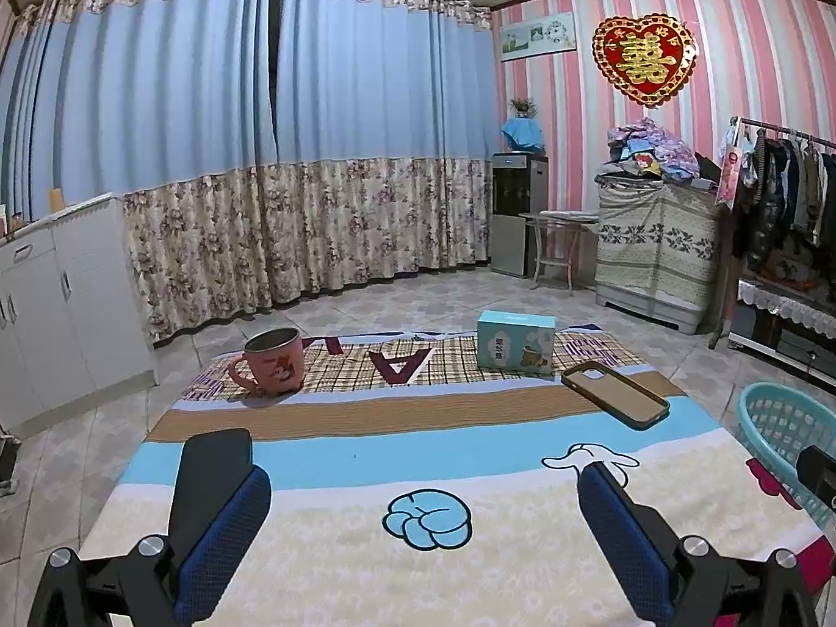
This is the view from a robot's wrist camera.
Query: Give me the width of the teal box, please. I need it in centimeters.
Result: 10.7 cm
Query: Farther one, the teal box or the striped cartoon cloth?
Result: the teal box
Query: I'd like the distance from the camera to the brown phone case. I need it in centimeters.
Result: 44.4 cm
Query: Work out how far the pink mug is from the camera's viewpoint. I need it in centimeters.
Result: 44.6 cm
